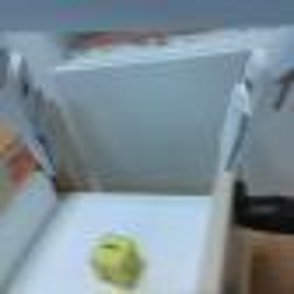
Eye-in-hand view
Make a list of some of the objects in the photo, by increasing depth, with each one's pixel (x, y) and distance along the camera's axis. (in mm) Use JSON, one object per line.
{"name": "yellow cube", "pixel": [113, 260], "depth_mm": 328}
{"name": "black handle", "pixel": [250, 211], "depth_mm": 330}
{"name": "cardboard box", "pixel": [15, 159], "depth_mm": 379}
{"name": "white board", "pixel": [169, 232], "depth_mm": 392}
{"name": "white board", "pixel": [145, 117], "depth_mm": 512}

